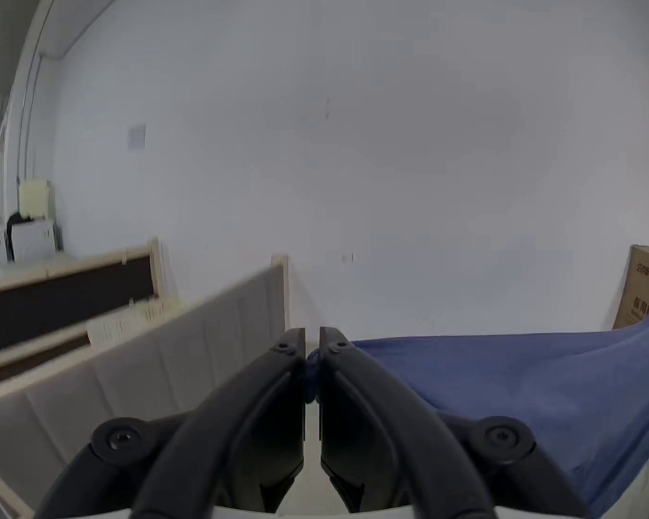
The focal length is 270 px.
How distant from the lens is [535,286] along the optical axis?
2.664 feet

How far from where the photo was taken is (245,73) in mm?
982

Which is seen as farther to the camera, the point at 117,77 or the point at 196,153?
the point at 117,77

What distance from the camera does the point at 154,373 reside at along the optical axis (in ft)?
1.643

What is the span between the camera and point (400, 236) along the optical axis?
94.8 centimetres

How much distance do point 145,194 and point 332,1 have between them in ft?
4.842

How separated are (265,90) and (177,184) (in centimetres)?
69.4

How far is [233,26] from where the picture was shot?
93.3cm

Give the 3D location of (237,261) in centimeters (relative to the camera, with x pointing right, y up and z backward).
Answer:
(-41.0, -1.7, -121.6)

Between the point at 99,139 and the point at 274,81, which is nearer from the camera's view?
the point at 274,81

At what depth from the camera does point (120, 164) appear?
1.414m

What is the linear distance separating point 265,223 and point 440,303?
2.553 ft

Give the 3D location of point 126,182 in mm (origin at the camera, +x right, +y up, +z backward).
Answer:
(-1336, 481, -1417)

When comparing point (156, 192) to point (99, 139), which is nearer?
point (156, 192)

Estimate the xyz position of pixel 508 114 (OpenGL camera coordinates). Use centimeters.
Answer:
(66.5, 48.4, -70.6)

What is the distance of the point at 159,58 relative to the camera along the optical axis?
112.7 centimetres

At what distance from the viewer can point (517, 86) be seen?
2.166 ft

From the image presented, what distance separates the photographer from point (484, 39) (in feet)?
2.110

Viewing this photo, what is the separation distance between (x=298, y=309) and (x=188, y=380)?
2.011 feet

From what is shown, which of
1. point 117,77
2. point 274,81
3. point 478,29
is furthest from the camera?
point 117,77

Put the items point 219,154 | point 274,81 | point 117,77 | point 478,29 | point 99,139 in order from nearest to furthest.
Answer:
1. point 478,29
2. point 274,81
3. point 219,154
4. point 117,77
5. point 99,139

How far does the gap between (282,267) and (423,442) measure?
1.061 metres

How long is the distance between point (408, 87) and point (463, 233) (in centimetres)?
56.7
